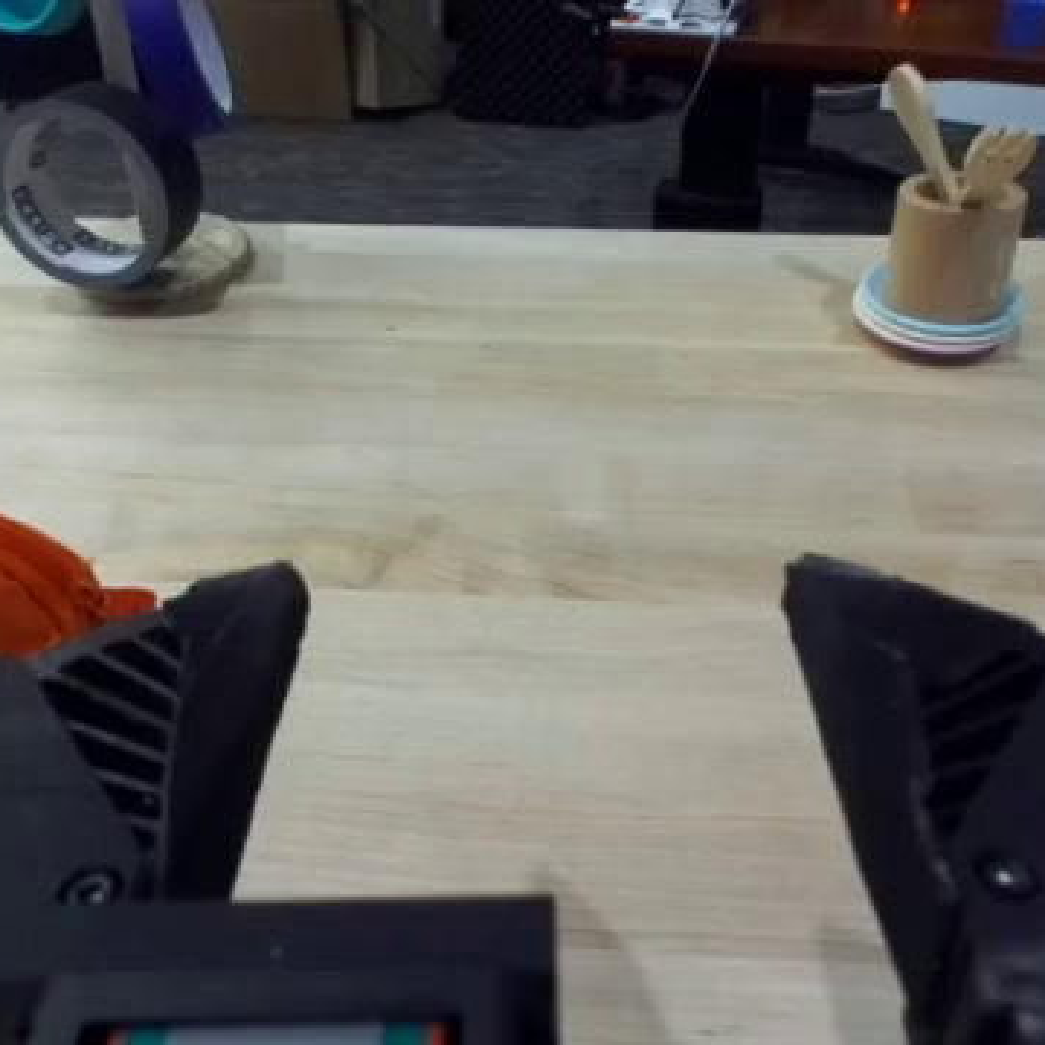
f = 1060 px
Does the tape roll at (97,262) surpass 42 mm in width?
A) No
B) Yes
B
